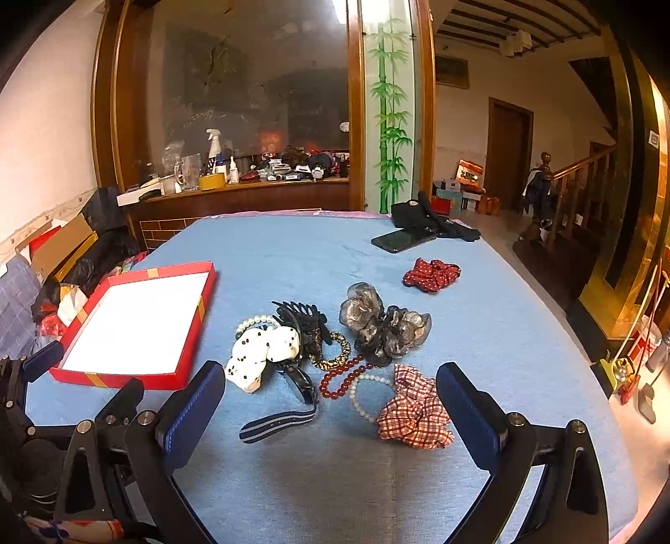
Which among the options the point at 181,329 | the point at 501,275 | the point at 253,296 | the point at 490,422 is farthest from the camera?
the point at 501,275

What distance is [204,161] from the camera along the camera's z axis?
99.4cm

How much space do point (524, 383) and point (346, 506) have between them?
0.242 metres

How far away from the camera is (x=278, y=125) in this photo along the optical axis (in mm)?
894

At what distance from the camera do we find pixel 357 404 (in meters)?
0.232

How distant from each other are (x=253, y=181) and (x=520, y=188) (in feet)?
15.484

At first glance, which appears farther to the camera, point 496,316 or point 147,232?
point 147,232

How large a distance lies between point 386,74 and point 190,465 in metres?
1.189

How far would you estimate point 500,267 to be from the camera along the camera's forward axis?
47.4 centimetres

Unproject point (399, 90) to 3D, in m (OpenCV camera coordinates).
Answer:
(0.270, -0.772, 0.753)

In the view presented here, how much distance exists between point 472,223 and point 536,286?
1.612m

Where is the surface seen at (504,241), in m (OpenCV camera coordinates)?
(2.176, -0.594, 2.638)

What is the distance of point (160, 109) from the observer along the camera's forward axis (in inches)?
34.65

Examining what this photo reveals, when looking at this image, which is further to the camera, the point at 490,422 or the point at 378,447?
the point at 378,447

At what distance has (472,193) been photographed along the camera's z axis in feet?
11.147

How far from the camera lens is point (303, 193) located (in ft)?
2.906

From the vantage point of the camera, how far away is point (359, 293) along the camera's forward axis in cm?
29.7
